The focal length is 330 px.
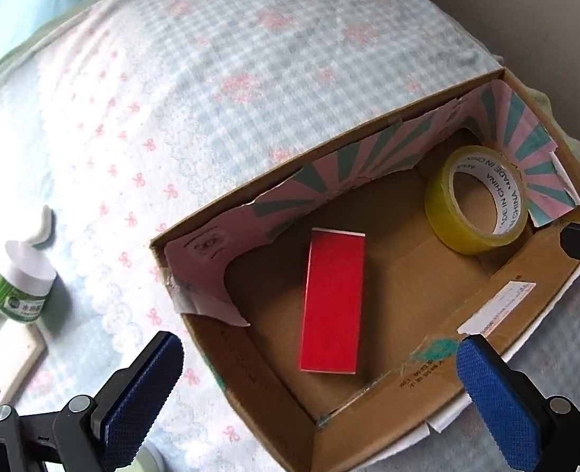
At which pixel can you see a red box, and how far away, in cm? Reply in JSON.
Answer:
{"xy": [332, 300], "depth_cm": 22.4}

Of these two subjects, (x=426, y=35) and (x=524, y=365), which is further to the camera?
(x=426, y=35)

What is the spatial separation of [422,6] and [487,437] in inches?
21.43

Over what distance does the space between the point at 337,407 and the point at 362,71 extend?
338 mm

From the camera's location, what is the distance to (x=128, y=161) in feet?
0.984

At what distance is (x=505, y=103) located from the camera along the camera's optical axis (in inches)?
9.05

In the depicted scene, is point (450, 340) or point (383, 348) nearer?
point (450, 340)

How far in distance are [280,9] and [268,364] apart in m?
0.412

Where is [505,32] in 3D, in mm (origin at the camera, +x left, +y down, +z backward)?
(-397, -396, -428)

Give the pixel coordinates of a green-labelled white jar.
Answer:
[22, 283]

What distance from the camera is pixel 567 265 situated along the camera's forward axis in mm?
177

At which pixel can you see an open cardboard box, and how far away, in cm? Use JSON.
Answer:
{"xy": [427, 411], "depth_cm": 15.4}

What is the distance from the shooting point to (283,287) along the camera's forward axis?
0.867ft

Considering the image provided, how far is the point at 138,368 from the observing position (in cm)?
8.4

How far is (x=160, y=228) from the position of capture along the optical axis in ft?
0.929

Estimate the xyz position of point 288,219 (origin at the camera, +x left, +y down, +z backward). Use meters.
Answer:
(0.001, -0.013, -0.256)

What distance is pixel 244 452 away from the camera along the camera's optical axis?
9.24 inches

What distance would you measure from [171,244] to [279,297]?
0.352 feet

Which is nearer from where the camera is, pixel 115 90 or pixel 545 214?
pixel 545 214

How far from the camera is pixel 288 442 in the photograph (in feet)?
0.552
